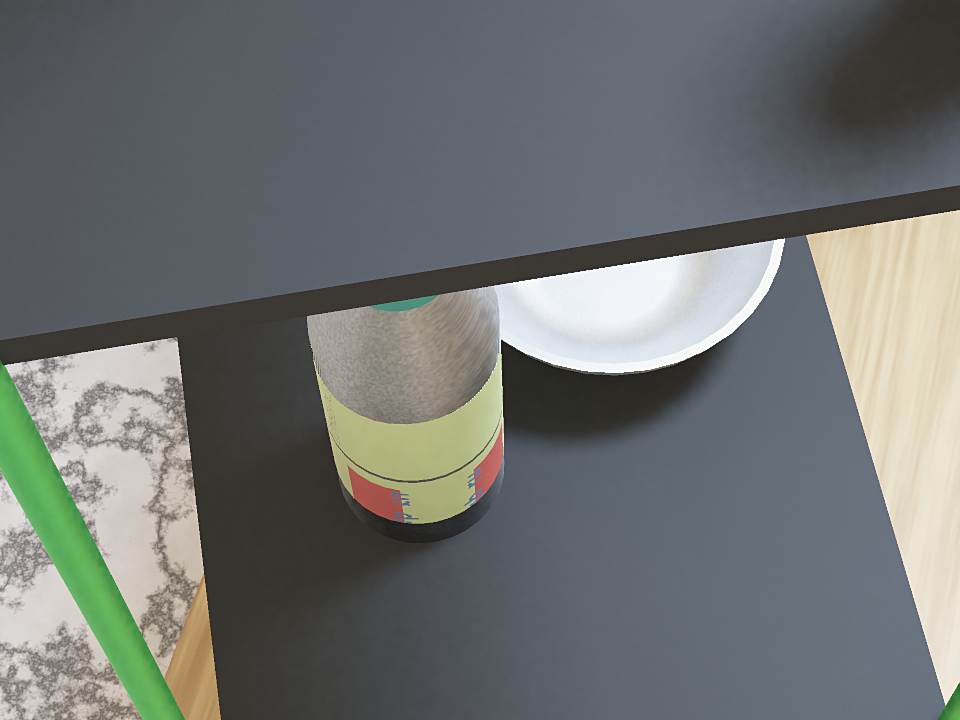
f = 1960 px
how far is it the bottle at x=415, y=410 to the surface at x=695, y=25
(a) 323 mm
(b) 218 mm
(b)
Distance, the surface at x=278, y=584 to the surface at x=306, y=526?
20 mm
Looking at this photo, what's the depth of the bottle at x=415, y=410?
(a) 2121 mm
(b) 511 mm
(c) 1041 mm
(b)
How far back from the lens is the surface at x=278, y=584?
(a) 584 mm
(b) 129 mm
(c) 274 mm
(a)
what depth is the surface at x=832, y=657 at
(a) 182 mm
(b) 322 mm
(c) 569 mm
(c)
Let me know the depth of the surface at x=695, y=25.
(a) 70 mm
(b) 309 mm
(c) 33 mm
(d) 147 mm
(b)
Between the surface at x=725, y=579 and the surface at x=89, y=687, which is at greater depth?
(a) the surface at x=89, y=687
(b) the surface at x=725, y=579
(a)
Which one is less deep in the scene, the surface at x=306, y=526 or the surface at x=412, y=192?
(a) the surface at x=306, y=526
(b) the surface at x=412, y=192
(b)
